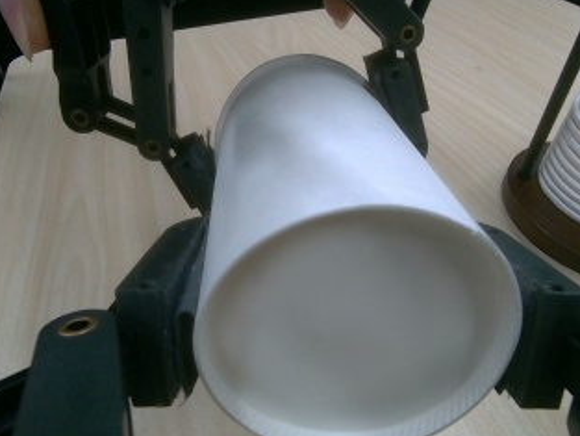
1. Quick one: depth of the cup near (345, 301), in inches? Use a full sentence.
The distance between the lens and the cup near (345, 301) is 2.4 inches.
2. camera to the surface at (488, 149) distance pls
[inches] Use a full sentence.
The surface at (488, 149) appears at a camera distance of 10.5 inches.
3. Depth of the surface at (2, 303) from the viewer, in inches? Use a full sentence.
The z-distance from the camera to the surface at (2, 303) is 7.6 inches.
